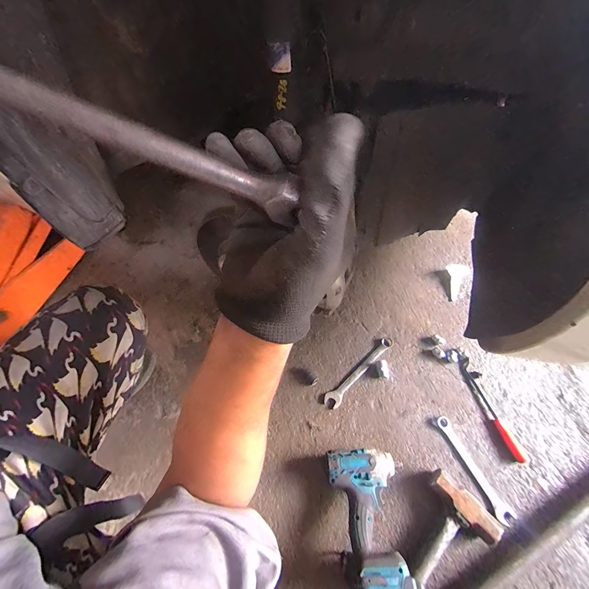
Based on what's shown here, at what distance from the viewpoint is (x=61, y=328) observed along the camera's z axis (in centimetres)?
33.1

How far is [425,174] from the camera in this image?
0.56m

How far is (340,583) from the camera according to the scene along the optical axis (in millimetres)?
505

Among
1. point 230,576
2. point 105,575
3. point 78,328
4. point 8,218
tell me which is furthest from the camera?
point 8,218

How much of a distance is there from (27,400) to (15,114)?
37.5 centimetres

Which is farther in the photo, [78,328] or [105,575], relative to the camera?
[78,328]

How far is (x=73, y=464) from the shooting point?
1.163 ft

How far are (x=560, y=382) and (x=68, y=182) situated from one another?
3.569ft

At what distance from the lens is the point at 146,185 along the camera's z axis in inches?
40.89

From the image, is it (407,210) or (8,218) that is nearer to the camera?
(407,210)

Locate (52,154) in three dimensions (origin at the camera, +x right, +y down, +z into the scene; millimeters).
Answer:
(-376, -218, 453)

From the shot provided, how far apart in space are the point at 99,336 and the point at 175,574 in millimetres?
246

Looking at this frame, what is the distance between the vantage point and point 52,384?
32.8cm

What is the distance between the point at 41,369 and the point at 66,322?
57mm

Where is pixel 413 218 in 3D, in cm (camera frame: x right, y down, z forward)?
(25.2, -16.1, 62.0)

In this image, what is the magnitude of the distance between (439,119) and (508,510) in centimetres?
73.1

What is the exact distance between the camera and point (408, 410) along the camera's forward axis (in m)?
0.66

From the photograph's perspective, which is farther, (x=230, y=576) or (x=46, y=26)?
(x=46, y=26)

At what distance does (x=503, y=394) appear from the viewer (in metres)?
0.67

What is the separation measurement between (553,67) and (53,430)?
2.624ft

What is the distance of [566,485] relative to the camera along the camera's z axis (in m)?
0.58

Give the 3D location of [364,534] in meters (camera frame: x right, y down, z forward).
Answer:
(0.120, 0.413, 0.500)

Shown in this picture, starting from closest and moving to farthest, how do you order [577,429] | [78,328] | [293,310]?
[293,310] < [78,328] < [577,429]
